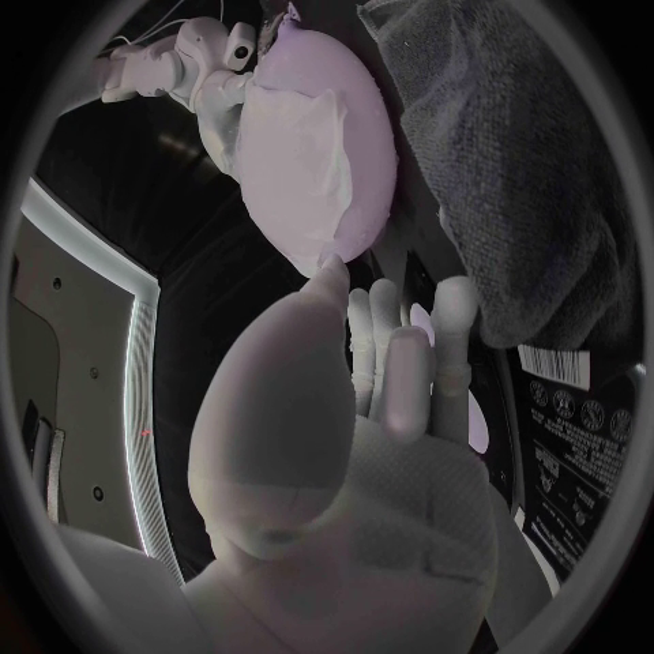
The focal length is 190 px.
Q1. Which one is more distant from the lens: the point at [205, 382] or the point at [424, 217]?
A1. That's the point at [205, 382].

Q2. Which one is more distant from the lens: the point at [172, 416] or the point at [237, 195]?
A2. That's the point at [237, 195].

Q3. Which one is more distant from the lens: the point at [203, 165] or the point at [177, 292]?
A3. That's the point at [177, 292].

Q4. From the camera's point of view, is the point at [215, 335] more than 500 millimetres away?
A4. Yep

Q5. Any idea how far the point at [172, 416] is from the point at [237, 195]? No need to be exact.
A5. Roughly 1209 millimetres in a straight line.

